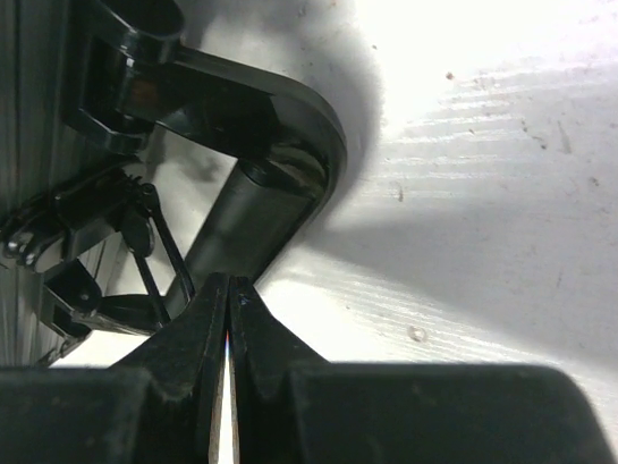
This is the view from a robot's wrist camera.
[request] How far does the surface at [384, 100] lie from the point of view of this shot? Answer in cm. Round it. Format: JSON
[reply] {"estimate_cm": 12}
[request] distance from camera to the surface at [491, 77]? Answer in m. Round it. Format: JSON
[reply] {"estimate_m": 0.11}
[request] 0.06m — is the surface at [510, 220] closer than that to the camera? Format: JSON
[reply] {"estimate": false}
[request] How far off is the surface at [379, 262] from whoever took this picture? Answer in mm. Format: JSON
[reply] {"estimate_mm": 147}
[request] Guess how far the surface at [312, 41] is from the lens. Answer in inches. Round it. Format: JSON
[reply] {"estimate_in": 5}
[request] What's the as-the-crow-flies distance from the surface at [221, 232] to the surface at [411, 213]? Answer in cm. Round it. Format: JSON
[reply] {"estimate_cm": 5}
